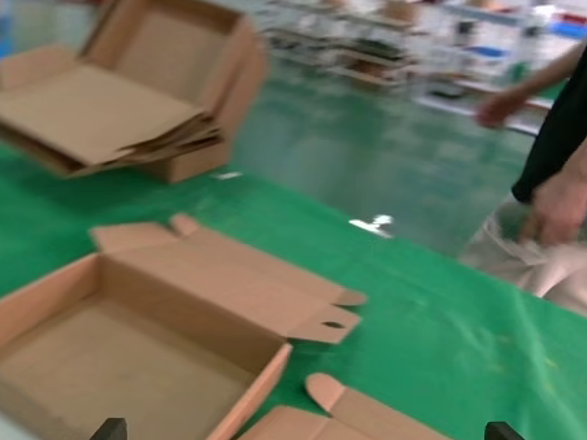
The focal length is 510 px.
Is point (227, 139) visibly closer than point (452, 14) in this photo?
Yes

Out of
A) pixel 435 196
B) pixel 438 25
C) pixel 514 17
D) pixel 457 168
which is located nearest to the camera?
pixel 435 196

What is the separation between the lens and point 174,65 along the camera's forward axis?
0.884 metres

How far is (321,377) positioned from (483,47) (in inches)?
224.20

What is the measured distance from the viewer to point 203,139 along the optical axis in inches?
37.00

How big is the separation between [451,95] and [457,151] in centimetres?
161.2

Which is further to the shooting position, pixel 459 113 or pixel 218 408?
pixel 459 113

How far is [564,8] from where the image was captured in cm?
530.0

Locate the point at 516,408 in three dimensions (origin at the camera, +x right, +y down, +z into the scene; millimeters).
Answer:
(240, 203, 544)

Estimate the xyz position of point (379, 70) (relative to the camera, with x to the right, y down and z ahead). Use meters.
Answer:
(1.001, -1.730, 5.911)

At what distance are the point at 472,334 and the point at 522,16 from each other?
552.0 centimetres

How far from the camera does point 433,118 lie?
517.7 cm

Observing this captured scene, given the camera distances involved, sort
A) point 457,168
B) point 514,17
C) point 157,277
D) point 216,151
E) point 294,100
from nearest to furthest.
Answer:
point 157,277
point 216,151
point 457,168
point 294,100
point 514,17

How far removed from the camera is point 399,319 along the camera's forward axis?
65.7 centimetres

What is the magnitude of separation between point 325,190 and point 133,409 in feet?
8.692

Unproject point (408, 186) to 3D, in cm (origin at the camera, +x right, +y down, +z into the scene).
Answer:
(76.7, -22.6, 340.8)

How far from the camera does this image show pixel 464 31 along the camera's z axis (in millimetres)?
5529

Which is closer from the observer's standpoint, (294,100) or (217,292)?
(217,292)

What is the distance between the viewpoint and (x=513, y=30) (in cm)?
529.9

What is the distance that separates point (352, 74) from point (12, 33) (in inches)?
140.34

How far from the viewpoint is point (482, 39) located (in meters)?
5.474

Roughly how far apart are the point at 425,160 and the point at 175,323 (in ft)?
12.072

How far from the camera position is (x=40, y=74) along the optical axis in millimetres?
819
